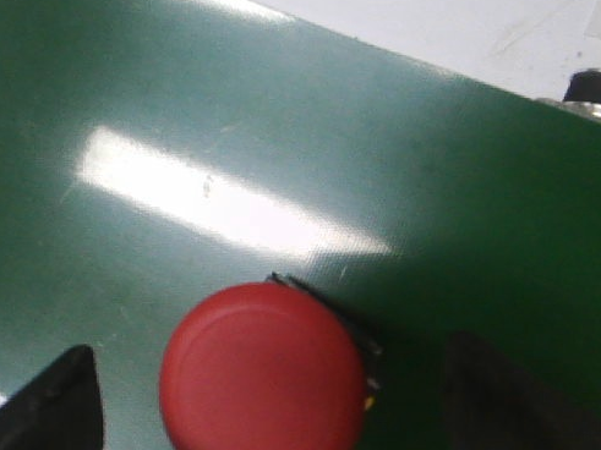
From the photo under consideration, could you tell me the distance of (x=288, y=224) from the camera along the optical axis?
7.37 inches

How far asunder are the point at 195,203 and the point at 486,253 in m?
0.090

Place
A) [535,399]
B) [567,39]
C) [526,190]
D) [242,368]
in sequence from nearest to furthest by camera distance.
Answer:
[535,399] → [242,368] → [526,190] → [567,39]

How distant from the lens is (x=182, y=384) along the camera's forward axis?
118mm

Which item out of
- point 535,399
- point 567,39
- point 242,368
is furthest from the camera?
point 567,39

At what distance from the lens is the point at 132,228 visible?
0.633 ft

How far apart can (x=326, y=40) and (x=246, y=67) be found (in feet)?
0.087

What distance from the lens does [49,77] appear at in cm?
20.2

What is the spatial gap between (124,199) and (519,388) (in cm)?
14.0

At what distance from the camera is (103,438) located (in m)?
0.113

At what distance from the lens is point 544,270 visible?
0.582 ft

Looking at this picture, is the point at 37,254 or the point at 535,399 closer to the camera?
the point at 535,399

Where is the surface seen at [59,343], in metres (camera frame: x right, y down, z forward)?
(-0.078, 0.038, 0.191)

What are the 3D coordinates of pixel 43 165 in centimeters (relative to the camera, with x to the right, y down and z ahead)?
(-8.6, -2.0, 19.9)

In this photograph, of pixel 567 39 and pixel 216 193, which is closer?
pixel 216 193

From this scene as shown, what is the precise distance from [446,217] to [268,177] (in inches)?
2.17

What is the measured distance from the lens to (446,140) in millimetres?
184

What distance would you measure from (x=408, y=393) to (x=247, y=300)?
0.079m

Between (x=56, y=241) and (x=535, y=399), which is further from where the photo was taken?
(x=56, y=241)

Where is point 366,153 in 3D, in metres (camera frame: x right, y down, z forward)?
(0.020, -0.022, 0.186)

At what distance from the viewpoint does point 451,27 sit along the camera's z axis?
0.259 m

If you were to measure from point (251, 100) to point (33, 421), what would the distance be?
0.424 ft

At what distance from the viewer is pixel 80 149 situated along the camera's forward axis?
19.8 cm
